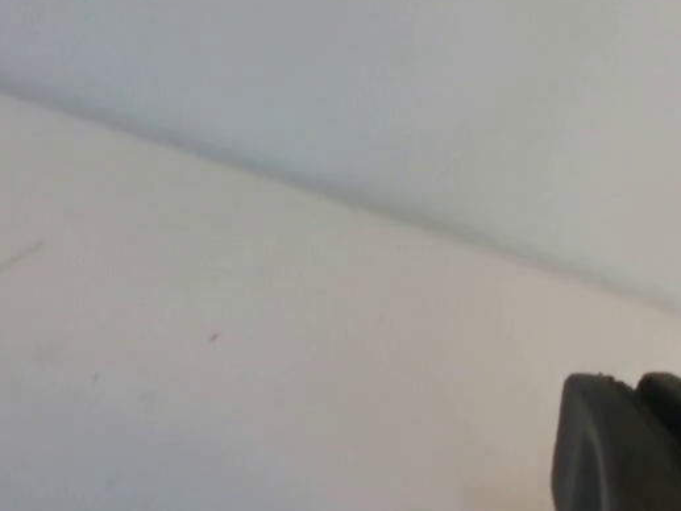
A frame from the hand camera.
The range from the camera to pixel (x=526, y=152) is 24.1in.
Between pixel (x=13, y=40) and pixel (x=232, y=431), the lens is nearest to pixel (x=232, y=431).
Pixel (x=574, y=331) has a depth from the camera of 22.0in.
